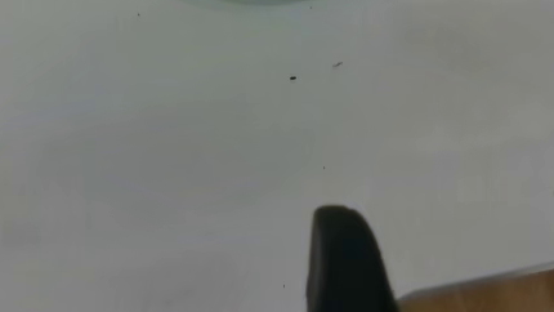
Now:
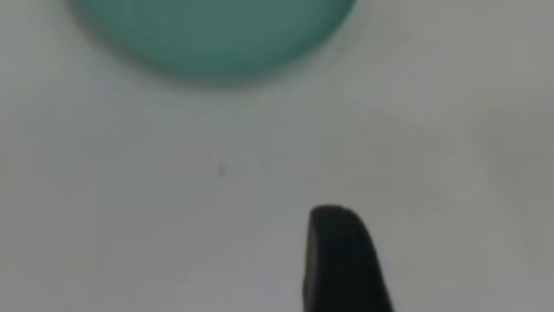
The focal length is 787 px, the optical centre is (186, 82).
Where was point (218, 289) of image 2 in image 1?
[303, 179]
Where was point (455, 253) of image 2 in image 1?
[544, 130]
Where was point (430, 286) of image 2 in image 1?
[521, 164]
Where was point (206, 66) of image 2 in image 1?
out of view
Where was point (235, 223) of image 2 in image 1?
[315, 117]
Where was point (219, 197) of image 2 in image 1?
[298, 94]
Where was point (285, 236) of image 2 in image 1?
[366, 126]
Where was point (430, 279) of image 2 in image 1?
[520, 157]
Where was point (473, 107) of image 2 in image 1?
out of view
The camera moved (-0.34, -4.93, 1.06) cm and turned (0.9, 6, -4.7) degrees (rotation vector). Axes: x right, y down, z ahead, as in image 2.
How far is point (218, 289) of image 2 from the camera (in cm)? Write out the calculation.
Same point in image 1: (303, 179)
Lens distortion: small
Without the rotation = (303, 179) rotated by (-0.9, -6, 4.7) degrees = (211, 196)
Shift in y = 196 - 289 = -93 px
Pixels from centre = 196 - 82 = 114 px
Depth = (focal length · move down - pixels from centre · move ahead) / shift = (787 · (-4.93) - 114 · 1.06) / (-93) = (-3879.91 - 120.84) / (-93) = -4000.75 / (-93) = 43.0 cm
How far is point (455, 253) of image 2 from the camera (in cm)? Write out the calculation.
Same point in image 1: (544, 130)
Lens distortion: small
Without the rotation = (544, 130) rotated by (-0.9, -6, 4.7) degrees = (444, 165)
Shift in y = 165 - 253 = -88 px
Pixels from centre = 165 - 82 = 83 px
Depth = (focal length · move down - pixels from centre · move ahead) / shift = (787 · (-4.93) - 83 · 1.06) / (-88) = (-3879.91 - 87.98) / (-88) = -3967.89 / (-88) = 45.1 cm
